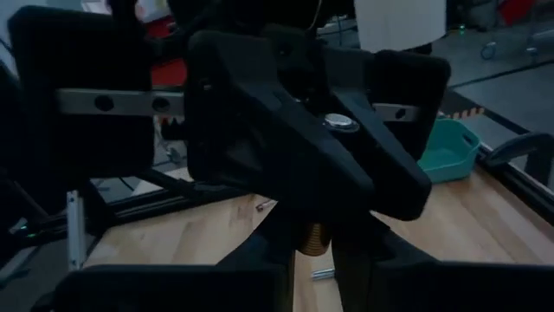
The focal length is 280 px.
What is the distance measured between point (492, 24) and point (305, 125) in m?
4.195

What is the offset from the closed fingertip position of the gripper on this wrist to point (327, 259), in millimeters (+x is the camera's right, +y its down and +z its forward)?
(55, 120, 273)

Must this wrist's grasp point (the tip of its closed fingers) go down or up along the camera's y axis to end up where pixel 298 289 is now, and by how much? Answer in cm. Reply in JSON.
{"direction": "down", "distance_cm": 14.9}

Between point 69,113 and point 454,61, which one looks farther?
point 454,61

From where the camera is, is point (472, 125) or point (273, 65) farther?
point (472, 125)

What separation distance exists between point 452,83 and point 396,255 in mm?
3079

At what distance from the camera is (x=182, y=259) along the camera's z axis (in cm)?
45.8

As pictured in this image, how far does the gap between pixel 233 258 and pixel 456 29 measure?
4.906 metres

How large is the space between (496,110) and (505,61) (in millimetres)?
1011

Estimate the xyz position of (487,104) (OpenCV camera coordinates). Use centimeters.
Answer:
(160.1, -40.8, 214.3)

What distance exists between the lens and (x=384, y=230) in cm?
7.5

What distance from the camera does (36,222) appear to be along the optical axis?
2.147 ft

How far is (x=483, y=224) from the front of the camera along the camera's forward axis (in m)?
0.361

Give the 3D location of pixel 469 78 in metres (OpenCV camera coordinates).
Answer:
(1.761, -0.733, 2.584)

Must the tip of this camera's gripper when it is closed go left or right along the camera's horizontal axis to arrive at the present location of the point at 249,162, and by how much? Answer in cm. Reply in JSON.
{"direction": "left", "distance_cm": 2.1}

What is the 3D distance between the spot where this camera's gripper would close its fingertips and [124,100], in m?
0.082

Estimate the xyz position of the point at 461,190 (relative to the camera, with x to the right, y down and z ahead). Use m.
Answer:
(0.272, 0.049, 0.417)

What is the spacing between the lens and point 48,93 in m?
0.100

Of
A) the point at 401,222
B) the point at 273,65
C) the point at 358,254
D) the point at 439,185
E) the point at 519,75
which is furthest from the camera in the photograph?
the point at 519,75

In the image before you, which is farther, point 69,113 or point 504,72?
point 504,72

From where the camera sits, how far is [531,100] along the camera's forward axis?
2020 millimetres

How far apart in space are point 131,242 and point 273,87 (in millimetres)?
557

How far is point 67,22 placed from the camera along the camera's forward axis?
0.096 metres

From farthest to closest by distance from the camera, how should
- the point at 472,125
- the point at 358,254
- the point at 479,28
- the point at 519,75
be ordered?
the point at 479,28 > the point at 519,75 > the point at 472,125 > the point at 358,254

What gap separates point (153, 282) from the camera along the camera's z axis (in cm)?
3.6

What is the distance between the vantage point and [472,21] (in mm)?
3427

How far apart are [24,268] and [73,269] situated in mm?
2193
